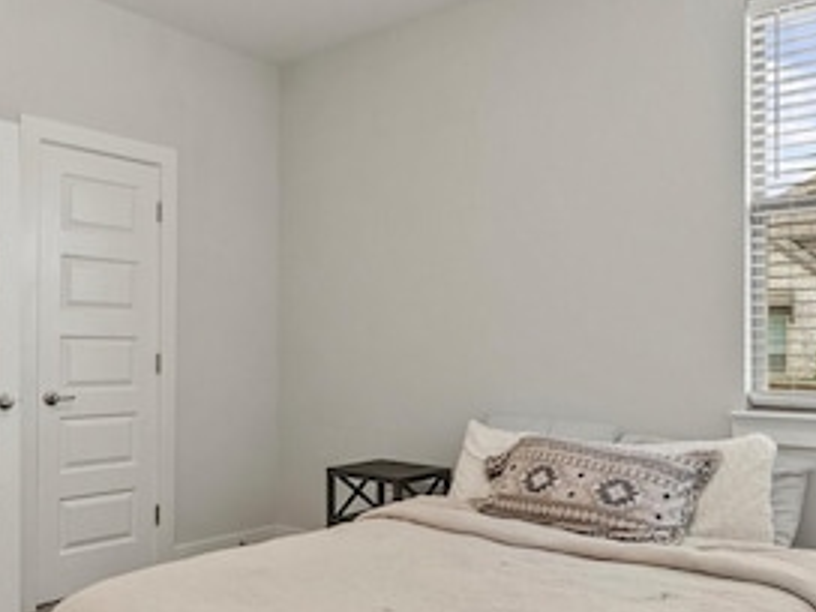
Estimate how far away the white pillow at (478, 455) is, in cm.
328.3
